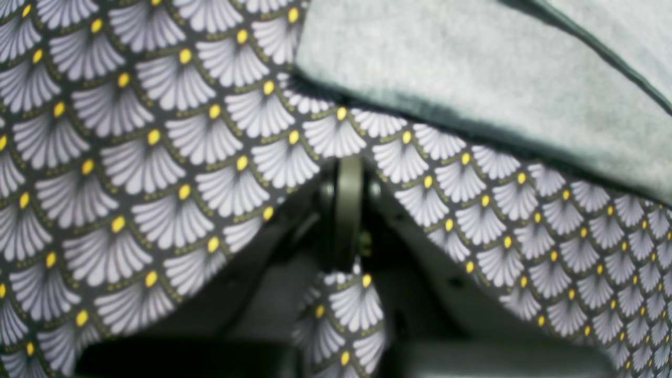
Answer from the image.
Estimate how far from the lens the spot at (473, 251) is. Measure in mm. 162 mm
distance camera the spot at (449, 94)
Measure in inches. 5.9 in
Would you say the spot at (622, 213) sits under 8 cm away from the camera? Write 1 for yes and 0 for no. 0
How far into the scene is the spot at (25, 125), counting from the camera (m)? 0.115 m
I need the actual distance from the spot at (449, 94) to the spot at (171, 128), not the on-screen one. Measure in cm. 13.8 cm
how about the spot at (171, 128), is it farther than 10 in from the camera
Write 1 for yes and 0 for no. 0
